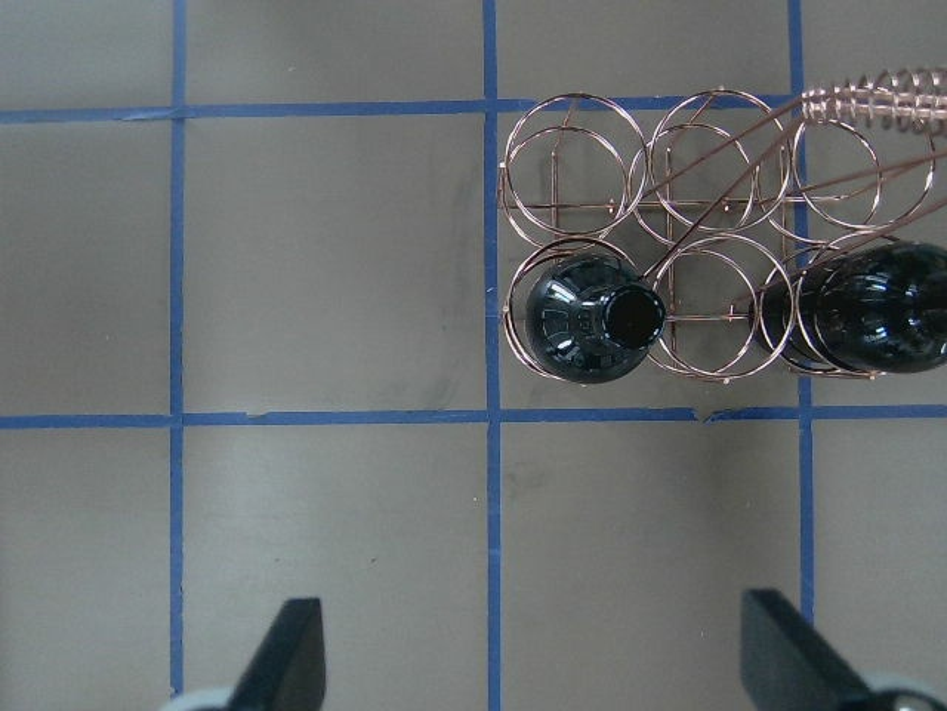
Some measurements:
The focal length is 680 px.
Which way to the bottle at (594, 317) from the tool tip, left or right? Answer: Right
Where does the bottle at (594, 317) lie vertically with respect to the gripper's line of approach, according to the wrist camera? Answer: 62 millimeters up
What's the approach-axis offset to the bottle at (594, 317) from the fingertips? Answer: Around 137 millimeters
